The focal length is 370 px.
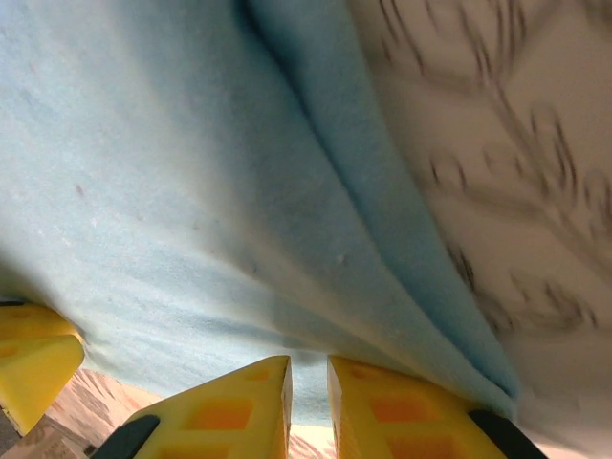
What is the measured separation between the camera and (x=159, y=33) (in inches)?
2.42

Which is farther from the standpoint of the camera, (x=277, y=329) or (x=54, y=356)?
(x=54, y=356)

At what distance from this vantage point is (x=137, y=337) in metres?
0.151

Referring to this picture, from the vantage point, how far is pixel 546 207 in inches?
2.01

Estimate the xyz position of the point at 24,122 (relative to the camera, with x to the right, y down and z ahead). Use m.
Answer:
(-0.077, -0.029, 0.100)

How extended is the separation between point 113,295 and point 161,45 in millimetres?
106

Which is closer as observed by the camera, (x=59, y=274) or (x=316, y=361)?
(x=316, y=361)

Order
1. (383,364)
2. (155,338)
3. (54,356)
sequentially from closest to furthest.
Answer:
1. (383,364)
2. (155,338)
3. (54,356)

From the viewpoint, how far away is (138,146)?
0.271 feet

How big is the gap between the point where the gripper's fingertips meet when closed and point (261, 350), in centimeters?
2.1

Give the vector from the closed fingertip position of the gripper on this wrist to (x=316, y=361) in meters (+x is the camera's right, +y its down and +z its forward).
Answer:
(0.001, -0.001, 0.003)

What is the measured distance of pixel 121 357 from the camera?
0.178 meters

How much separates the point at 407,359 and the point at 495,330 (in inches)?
0.69

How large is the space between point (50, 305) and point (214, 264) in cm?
14.9

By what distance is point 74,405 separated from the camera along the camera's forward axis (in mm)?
375

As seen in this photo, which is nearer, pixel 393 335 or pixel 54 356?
pixel 393 335

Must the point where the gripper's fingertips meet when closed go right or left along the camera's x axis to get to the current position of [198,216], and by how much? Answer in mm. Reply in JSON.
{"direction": "left", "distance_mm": 27}

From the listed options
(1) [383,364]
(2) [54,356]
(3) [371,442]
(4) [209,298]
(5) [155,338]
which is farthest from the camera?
(2) [54,356]

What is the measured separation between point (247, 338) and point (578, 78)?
0.095 m

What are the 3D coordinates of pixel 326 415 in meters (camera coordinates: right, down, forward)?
(0.005, 0.056, 0.112)

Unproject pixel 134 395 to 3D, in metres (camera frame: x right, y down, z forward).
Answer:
(-0.106, 0.101, 0.225)

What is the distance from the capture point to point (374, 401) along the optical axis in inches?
2.69

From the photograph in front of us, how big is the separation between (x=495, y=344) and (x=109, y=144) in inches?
3.66

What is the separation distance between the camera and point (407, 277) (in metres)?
0.068

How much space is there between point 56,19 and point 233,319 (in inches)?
3.12

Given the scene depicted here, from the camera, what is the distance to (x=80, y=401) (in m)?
0.337

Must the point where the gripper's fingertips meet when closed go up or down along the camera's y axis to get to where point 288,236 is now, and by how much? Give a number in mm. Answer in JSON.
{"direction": "up", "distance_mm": 34}
